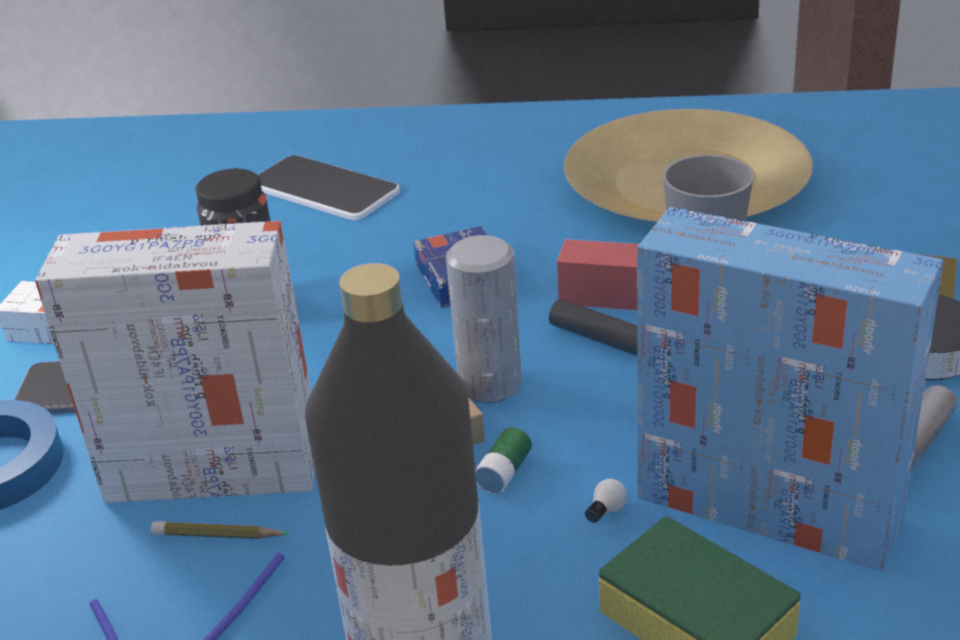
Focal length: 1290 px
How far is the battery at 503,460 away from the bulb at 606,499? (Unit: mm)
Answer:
85
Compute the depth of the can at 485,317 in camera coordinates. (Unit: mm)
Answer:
1011
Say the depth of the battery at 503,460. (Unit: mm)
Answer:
965
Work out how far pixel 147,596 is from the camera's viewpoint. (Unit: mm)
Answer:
908
